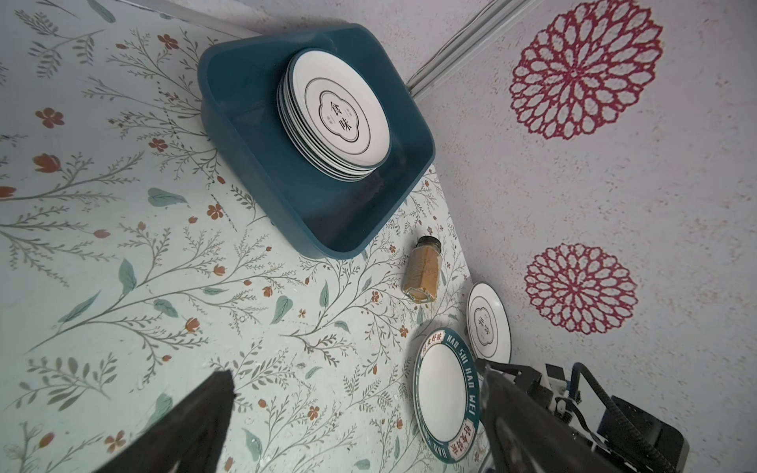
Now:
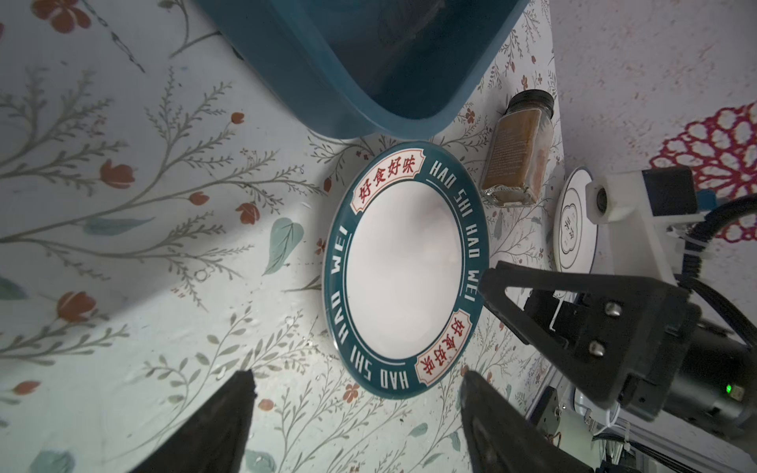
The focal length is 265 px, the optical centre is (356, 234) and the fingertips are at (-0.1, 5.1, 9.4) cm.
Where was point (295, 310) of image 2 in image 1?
[284, 347]
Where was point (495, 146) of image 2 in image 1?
[410, 265]
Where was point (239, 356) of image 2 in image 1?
[252, 367]
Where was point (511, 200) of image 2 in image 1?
[421, 298]
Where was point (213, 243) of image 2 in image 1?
[250, 304]
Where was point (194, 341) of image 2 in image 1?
[233, 353]
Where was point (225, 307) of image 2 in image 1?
[250, 338]
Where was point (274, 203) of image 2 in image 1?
[279, 288]
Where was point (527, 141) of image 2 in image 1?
[425, 263]
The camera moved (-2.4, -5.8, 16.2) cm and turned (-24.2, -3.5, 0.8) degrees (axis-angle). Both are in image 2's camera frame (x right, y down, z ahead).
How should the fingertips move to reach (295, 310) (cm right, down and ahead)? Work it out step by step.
Same point in image 1: (284, 347)
Lens distortion: small, but non-square pixels can throw off triangulation
Depth ≈ 16.4 cm
Right of the camera ≈ -3.8 cm
Down from the camera ≈ 4.4 cm
Offset = (right, down, depth) − fingertips = (-3.8, 4.4, 16.4) − (-0.1, 5.1, 9.4) = (-3.7, -0.7, 7.0) cm
Between the fingers? no
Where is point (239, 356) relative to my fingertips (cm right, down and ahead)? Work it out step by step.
Same point in image 1: (252, 367)
Lens distortion: small
Corrected for the turn = (252, 367) rotated by (24.2, 3.5, -0.8) degrees = (281, 245)
Parallax in y = 245 − 356 = -111 px
Pixels from centre = 245 − 234 = 11 px
Depth = (focal length × move down − pixels from centre × move ahead) ÷ parallax = (265 × (-5.8) − 11 × 16.2) ÷ (-111) = (-1537 − 178.2) ÷ (-111) = -1715.2 ÷ (-111) = 15.5 cm
Right of the camera ≈ -6.8 cm
Down from the camera ≈ 6.7 cm
Offset = (right, down, depth) − fingertips = (-6.8, 6.7, 15.5) − (-0.1, 5.1, 9.4) = (-6.7, 1.6, 6.1) cm
Between the fingers? no
